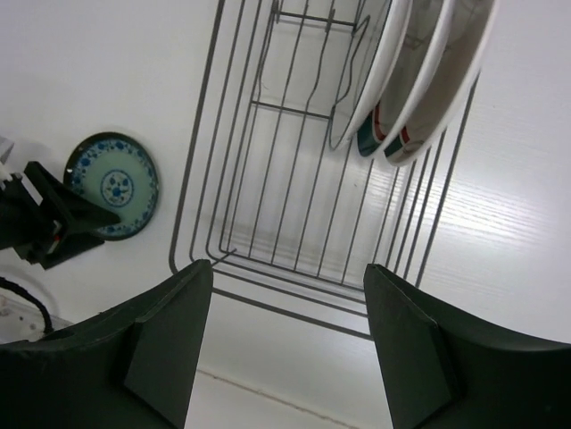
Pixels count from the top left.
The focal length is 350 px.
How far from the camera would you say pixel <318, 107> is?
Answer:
43.8 cm
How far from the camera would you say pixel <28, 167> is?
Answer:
41.6 cm
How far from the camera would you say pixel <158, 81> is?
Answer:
47.5 cm
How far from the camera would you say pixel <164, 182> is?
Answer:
48.6 cm
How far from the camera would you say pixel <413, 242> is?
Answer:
42.7 cm
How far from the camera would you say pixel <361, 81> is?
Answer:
42.0 cm
